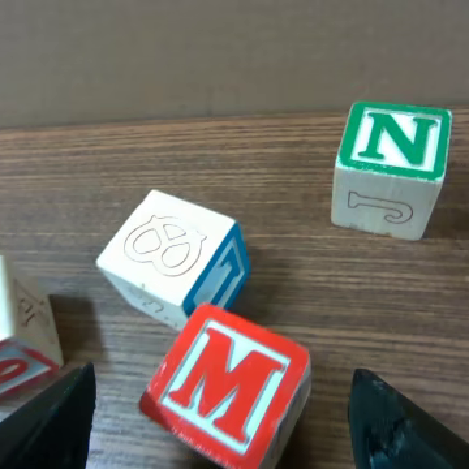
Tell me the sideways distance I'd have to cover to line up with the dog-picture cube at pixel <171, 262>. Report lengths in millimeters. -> left: 13
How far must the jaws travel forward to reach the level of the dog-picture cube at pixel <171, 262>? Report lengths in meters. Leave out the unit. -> 0.028
